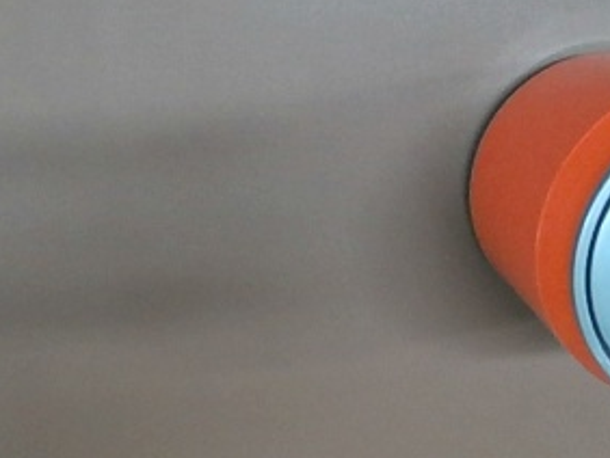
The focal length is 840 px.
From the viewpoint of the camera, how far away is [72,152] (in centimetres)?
58.6

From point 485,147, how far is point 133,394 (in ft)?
1.038

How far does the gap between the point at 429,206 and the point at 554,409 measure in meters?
0.189

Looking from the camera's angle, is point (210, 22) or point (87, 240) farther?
point (87, 240)

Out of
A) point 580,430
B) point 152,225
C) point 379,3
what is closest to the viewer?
point 379,3

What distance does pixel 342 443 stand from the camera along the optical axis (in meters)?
0.643

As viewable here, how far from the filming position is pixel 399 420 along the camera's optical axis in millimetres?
638

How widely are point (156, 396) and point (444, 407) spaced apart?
219 millimetres

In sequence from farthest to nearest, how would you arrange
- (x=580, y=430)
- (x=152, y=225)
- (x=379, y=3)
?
(x=580, y=430), (x=152, y=225), (x=379, y=3)

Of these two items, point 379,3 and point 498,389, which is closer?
point 379,3

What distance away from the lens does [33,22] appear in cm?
56.3

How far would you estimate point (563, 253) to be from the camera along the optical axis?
411 mm

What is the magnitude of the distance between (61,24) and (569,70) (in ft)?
1.094

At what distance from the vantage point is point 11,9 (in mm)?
561

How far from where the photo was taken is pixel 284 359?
626 millimetres

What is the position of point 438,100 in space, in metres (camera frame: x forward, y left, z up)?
(0.578, -0.091, 0.088)

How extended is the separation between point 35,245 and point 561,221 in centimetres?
37.2

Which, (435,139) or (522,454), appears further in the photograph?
(522,454)

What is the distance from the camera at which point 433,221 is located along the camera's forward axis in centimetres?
60.0

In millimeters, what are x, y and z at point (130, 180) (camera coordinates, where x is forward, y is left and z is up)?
(591, 123, 34)

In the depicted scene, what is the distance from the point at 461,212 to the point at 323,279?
0.361ft

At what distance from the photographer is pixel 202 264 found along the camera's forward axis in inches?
23.89

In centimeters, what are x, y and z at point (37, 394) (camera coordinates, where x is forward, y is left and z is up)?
(63.1, 20.3, -12.6)
